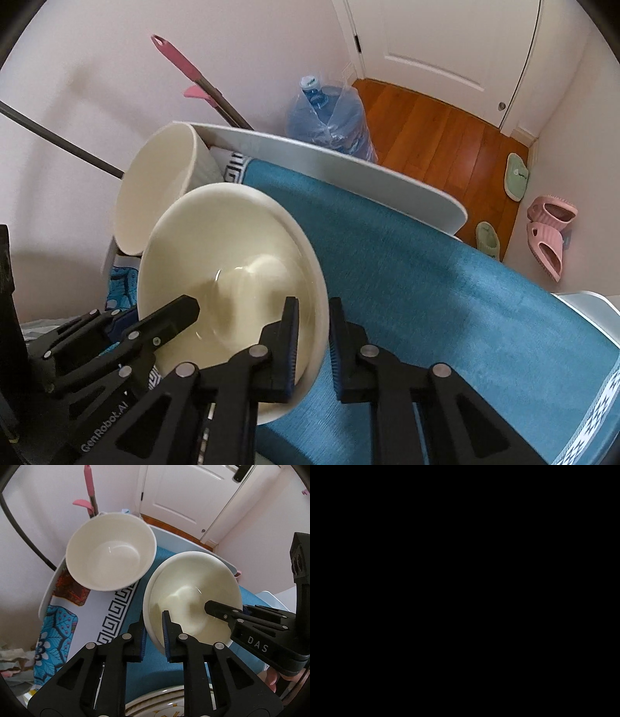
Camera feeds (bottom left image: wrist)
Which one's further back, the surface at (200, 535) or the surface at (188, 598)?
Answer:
surface at (200, 535)
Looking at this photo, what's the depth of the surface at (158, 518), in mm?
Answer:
1133
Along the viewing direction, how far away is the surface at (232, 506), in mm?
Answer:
614
